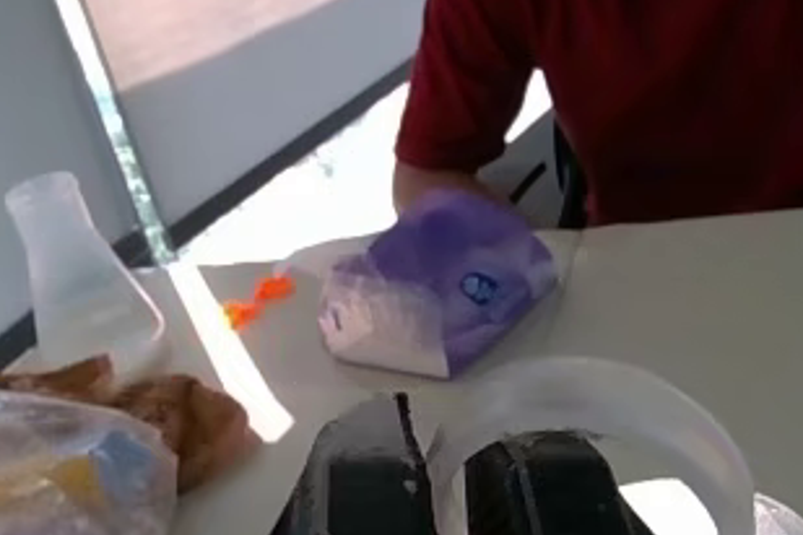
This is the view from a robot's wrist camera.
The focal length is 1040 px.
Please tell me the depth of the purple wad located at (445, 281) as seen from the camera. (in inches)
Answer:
23.5 inches.
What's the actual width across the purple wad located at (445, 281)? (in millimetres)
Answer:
89 millimetres.
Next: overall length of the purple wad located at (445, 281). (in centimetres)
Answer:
14.0 centimetres.
